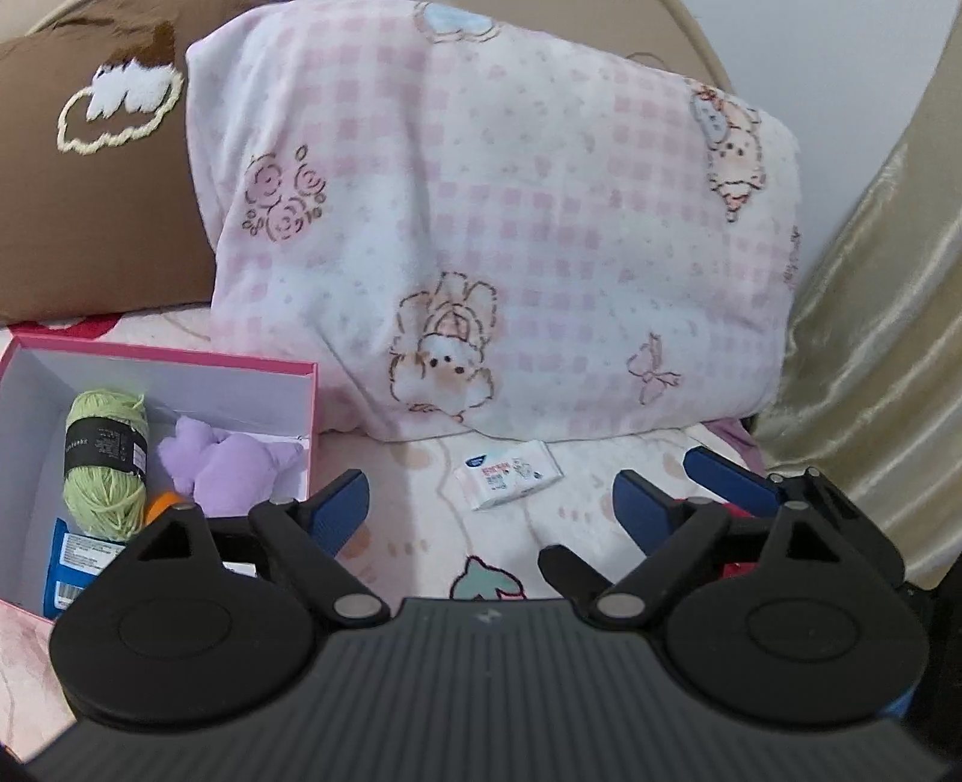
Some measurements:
### With +z pointing forward from the camera, does the white tissue pack have the lesser z coordinate compared with the green yarn ball?
no

### In a horizontally flipped copy of this photo, which side would the green yarn ball be on compared with the white tissue pack, right or left?
right

### To pass between the white tissue pack and the purple plush without going around either, which side of the white tissue pack should the fingers skim past, left or right?
left

